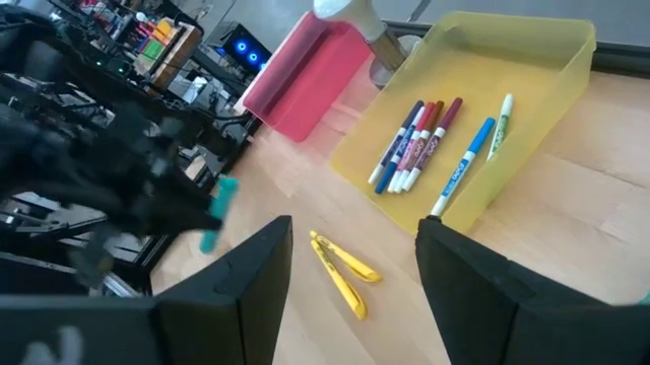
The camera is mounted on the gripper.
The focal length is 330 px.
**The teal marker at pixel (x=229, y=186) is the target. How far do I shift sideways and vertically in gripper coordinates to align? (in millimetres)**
111 mm left and 73 mm down

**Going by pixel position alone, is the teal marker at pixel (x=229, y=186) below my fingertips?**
no

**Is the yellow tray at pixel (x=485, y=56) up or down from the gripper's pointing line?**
up

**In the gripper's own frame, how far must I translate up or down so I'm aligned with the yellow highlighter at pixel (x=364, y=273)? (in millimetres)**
186 mm down

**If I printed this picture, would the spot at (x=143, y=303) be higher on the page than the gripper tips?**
no

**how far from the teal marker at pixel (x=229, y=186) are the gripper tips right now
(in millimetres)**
around 267 mm

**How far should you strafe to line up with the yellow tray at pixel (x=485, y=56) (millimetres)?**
205 mm right

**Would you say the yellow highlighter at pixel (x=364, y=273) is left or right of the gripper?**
right

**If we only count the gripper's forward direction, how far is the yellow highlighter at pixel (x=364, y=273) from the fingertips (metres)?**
around 0.233 m

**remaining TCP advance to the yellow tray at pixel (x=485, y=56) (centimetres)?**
around 36.5 cm

